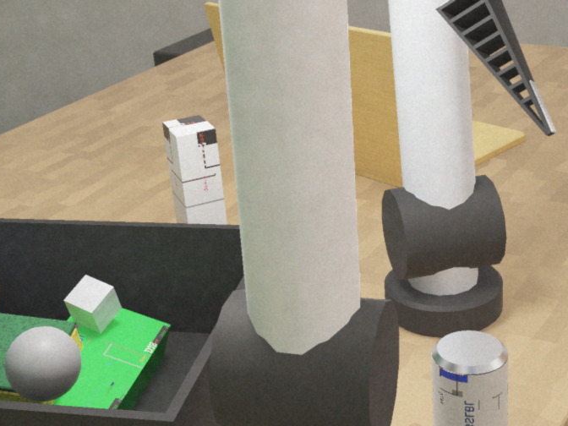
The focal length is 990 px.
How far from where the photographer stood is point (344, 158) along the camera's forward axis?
22.23 inches

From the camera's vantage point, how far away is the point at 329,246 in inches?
22.57

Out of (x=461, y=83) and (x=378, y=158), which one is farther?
(x=378, y=158)

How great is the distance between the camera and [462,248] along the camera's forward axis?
36.23 inches

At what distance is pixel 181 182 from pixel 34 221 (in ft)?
0.498

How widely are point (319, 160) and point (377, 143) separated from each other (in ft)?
2.362

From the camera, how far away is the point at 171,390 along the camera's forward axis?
903 mm

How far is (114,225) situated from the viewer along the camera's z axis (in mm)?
958

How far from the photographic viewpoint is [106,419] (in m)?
0.676

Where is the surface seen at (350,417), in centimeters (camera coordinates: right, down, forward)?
(3.9, 12.1, 58.7)

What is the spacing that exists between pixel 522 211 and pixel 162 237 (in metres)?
0.466

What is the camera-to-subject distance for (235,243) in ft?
3.065

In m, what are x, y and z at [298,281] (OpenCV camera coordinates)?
(0.009, 0.040, 0.576)

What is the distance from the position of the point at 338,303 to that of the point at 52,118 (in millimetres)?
1170

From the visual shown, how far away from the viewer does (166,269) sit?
966 millimetres

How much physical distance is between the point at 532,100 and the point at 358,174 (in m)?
0.702

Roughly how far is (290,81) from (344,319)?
15.2cm

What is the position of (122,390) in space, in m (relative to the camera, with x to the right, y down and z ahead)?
(-0.137, 0.150, 0.839)

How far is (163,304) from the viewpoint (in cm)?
98.4
